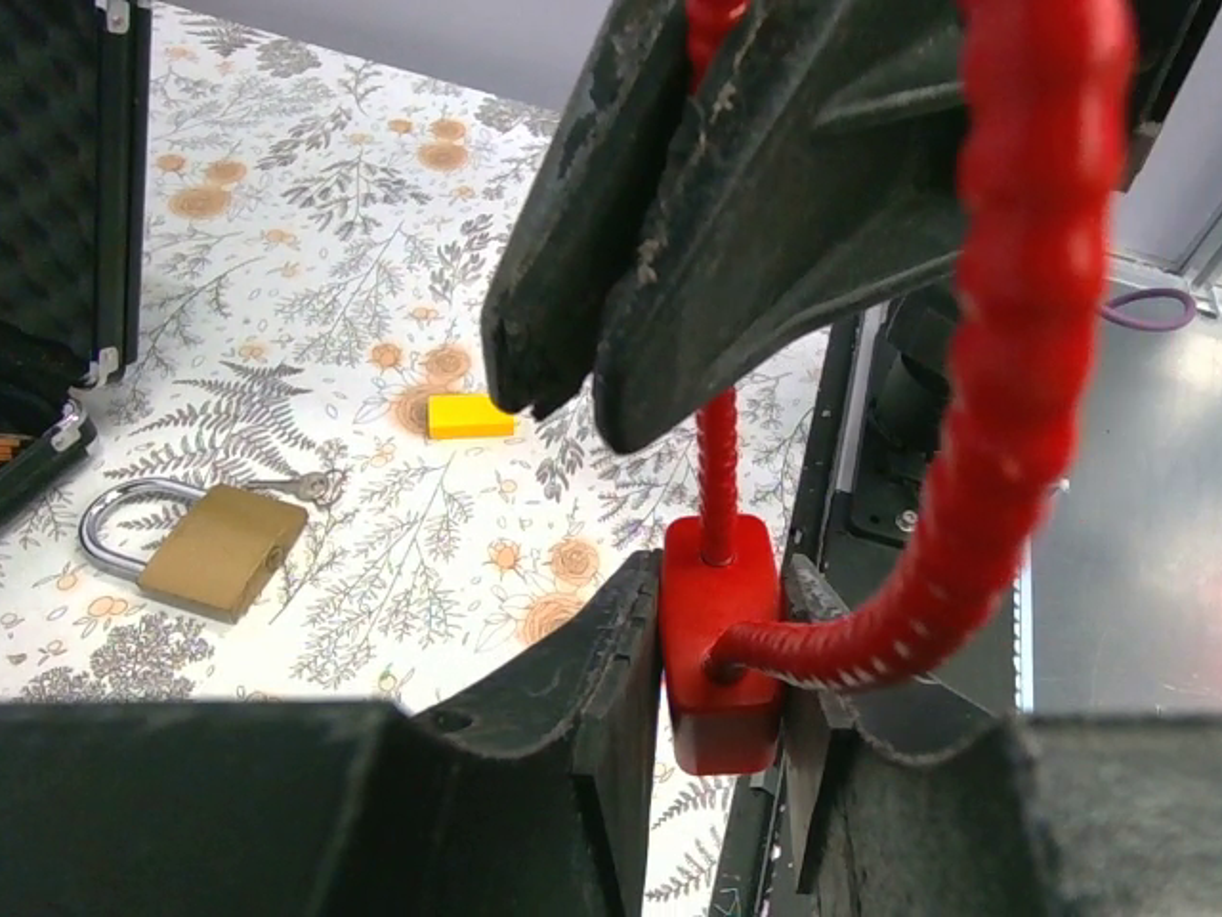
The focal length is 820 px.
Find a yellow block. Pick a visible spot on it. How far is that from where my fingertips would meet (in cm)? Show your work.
Where the fingertips would meet: pixel (719, 570), depth: about 14.9 cm
Yellow block: pixel (466, 419), depth: about 49.7 cm
Ahead = object depth - fingertip depth = 49.7 - 14.9 = 34.8 cm
Right of the fingertips: about -15.8 cm
Down from the fingertips: about -4.8 cm
Distance = sqrt(ahead^2 + right^2 + down^2) = sqrt(34.8^2 + (-15.8)^2 + (-4.8)^2) = 38.5 cm
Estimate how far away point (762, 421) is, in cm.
55.2
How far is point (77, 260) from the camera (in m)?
0.418
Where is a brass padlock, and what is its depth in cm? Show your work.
Position in the image: (212, 564)
Edge pixels: (93, 504), (276, 569)
Span in the image = sqrt((276 - 93)^2 + (569 - 504)^2) = 194 px
Physical span: about 10.5 cm
Depth = focal length * physical span / span in the image = 820 * 10.5 / 194 = 44.4 cm
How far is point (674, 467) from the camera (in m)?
0.516
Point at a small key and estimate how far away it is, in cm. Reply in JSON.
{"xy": [319, 486], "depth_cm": 46.3}
